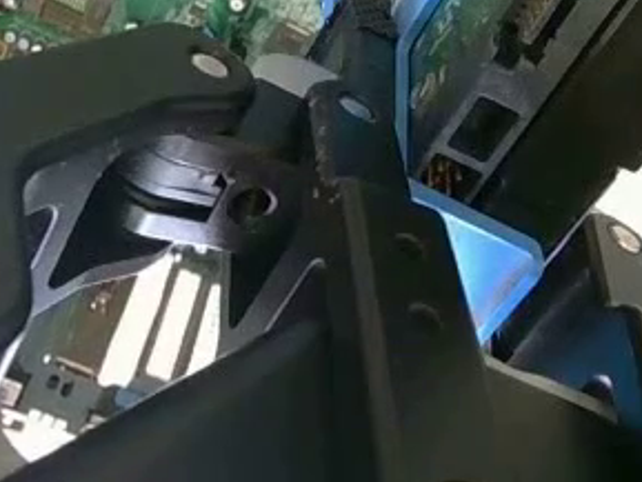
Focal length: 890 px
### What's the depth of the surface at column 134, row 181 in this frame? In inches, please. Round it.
It's roughly 4 inches from the lens.

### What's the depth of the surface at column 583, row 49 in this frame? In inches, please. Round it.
It's roughly 4 inches from the lens.

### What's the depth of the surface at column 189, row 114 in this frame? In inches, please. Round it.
It's roughly 4 inches from the lens.

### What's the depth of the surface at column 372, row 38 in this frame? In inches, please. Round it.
It's roughly 6 inches from the lens.

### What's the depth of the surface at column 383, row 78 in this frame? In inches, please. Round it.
It's roughly 5 inches from the lens.

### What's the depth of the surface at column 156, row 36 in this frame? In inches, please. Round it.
It's roughly 4 inches from the lens.

